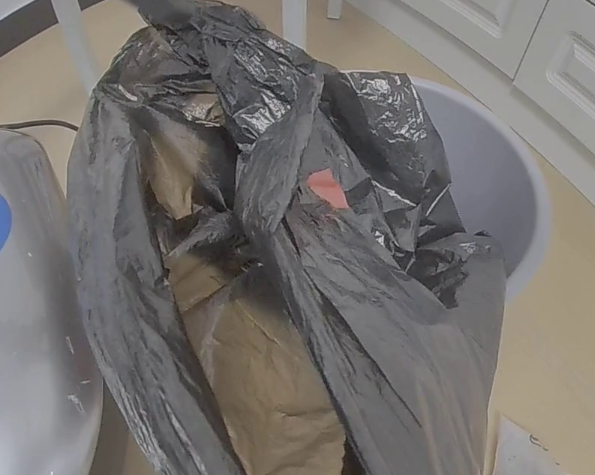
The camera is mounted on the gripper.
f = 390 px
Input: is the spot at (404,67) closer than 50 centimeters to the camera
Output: nope
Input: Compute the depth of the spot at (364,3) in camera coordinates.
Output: approximately 84.7 centimeters
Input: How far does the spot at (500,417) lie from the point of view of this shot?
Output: approximately 35.1 centimeters
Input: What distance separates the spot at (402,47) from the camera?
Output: approximately 77.7 centimeters
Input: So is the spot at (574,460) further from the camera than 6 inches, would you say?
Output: yep
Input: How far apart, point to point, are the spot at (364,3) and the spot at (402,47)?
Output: approximately 16.6 centimeters
